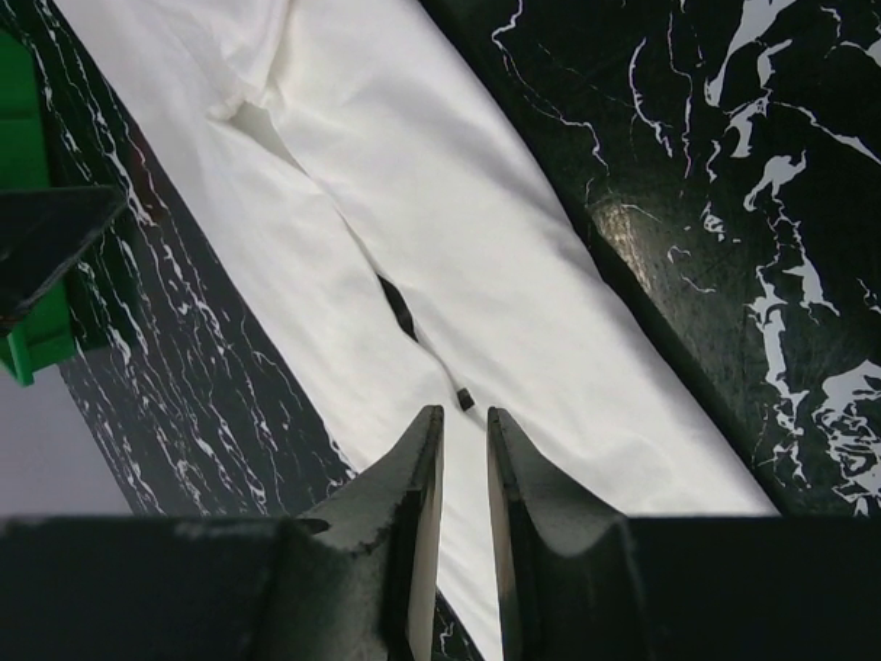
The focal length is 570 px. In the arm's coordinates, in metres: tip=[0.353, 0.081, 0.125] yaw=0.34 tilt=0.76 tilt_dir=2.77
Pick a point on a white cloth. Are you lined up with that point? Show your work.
White cloth: at (388, 167)
Spot straight below the gripper: (628, 302)
Gap right in the picture ≈ -0.124 m
Gap up in the picture ≈ 0.047 m
Picture right, in the arm's axes = (cos(yaw), sin(yaw)) = (cos(0.34), sin(0.34)) = (0.943, 0.333)
Picture up, in the arm's axes = (-sin(yaw), cos(yaw)) = (-0.333, 0.943)
Move = gap right × picture right + gap up × picture up = -0.124 × (0.943, 0.333) + 0.047 × (-0.333, 0.943) = (-0.133, 0.003) m
New position = tip + move = (0.353, 0.081) + (-0.133, 0.003) = (0.220, 0.084) m
Length of the move = √((-0.133)² + 0.003²) = 0.133 m
Lined up (within 0.02 m)? 0.133 ≥ 0.02, so no
